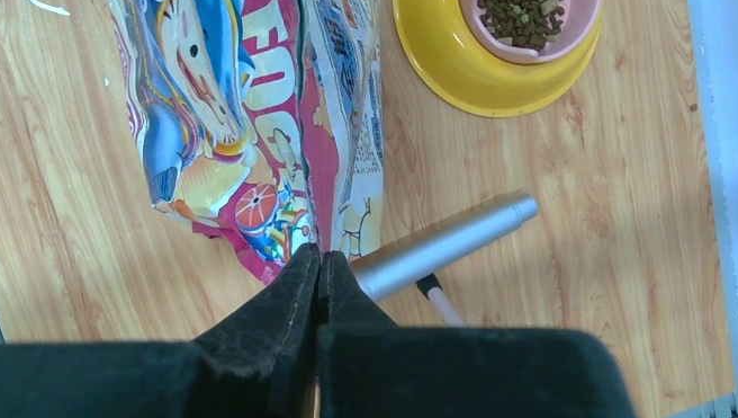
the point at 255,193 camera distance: 192 mm.
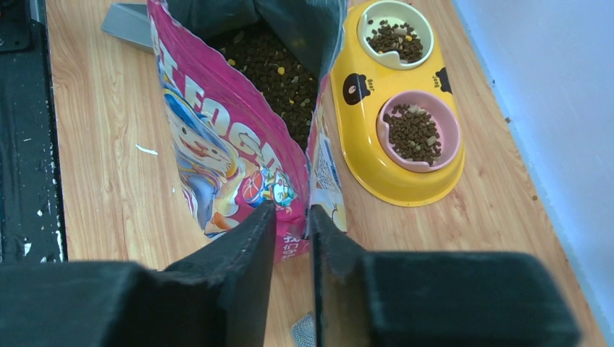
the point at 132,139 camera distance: 440 mm.
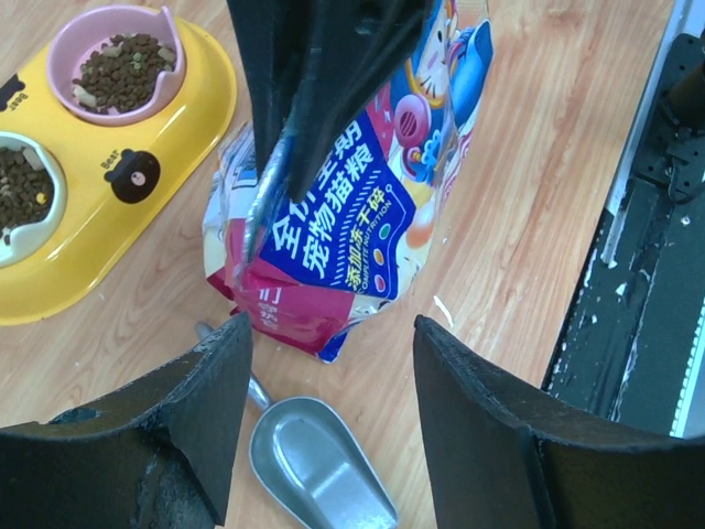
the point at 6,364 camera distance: 418 mm.
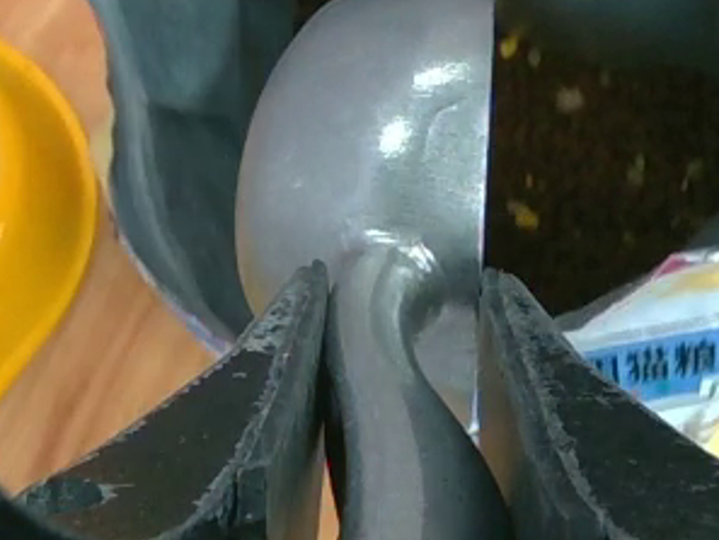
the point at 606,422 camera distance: 92 mm.
